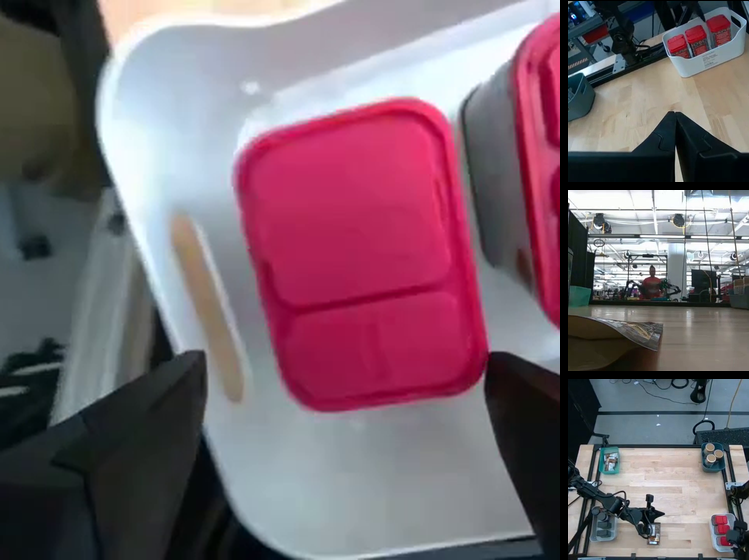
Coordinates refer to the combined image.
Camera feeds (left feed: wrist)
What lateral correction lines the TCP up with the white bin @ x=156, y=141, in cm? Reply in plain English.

In the left-right direction, the white bin @ x=156, y=141 is displaced from the claw by 4.8 cm left.

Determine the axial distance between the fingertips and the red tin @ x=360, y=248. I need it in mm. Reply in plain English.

Looking down the gripper's axis, the fingertips are behind the red tin @ x=360, y=248 by 8 mm.

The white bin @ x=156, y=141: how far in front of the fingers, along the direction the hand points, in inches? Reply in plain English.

To be level with the white bin @ x=156, y=141, the gripper must still advance 1.5 in.

